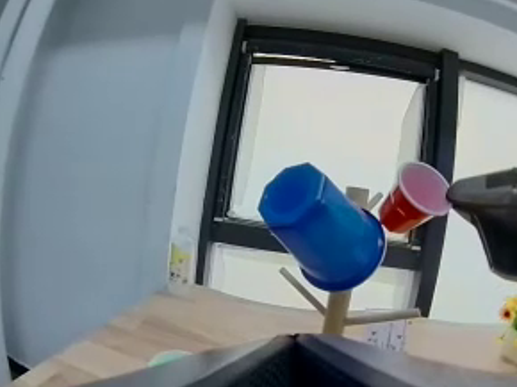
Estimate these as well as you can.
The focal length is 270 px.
Now find how far the red cup at (418, 195) is from the blue cup at (332, 236). I need it in millimetres. Reply in plain English.
Roughly 174 mm.
What's the grasp width for the blue cup at (332, 236)? I need it in millimetres. Reply in plain English.
Looks like 46 mm.
Depth estimate for the red cup at (418, 195), please. I need it in millimetres. Reply in plain English.
279 mm from the camera.
Need depth of the blue cup at (332, 236) from the camera. I need it in millimetres. Reply in plain English.
155 mm or so.
